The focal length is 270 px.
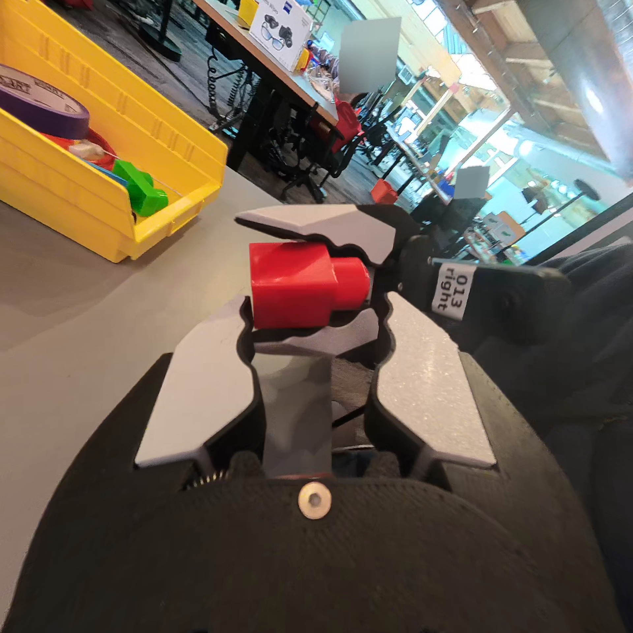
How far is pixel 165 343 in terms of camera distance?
26.7 cm

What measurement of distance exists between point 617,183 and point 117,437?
6255mm

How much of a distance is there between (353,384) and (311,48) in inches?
109.30

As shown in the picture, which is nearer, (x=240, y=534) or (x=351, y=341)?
(x=240, y=534)

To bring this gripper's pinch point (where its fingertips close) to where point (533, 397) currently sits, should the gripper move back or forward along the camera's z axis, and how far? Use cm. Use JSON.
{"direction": "forward", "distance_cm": 11.4}

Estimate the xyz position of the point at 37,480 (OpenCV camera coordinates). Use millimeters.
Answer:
(-177, 104, 169)

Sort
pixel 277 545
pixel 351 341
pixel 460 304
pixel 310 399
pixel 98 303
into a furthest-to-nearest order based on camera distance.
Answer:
1. pixel 310 399
2. pixel 98 303
3. pixel 460 304
4. pixel 351 341
5. pixel 277 545

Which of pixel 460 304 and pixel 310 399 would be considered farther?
pixel 310 399

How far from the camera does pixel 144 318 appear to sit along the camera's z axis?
270mm

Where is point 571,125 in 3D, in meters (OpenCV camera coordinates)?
(4.364, -3.265, 4.538)

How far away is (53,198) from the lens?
23.8cm

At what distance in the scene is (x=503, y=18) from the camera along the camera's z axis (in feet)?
14.250

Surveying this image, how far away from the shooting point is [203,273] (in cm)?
34.9

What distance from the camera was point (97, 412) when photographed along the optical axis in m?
0.205

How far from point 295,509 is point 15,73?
0.522m

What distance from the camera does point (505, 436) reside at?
0.064 metres

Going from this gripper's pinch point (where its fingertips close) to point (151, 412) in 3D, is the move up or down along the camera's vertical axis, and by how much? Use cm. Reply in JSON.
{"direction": "down", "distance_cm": 3.5}

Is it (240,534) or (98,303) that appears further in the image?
(98,303)

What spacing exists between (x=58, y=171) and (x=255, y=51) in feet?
4.792

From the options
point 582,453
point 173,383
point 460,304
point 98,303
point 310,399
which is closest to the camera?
point 173,383

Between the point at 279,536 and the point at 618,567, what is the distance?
264mm

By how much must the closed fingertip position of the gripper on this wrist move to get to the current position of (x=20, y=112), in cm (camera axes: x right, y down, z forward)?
(-29.9, -19.6, 12.6)

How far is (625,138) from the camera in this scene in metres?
3.384

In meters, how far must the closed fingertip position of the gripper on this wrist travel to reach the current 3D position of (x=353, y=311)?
0.034

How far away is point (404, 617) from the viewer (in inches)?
1.46

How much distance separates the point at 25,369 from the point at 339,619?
269 mm

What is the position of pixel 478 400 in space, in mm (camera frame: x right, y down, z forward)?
(44, 23, 72)
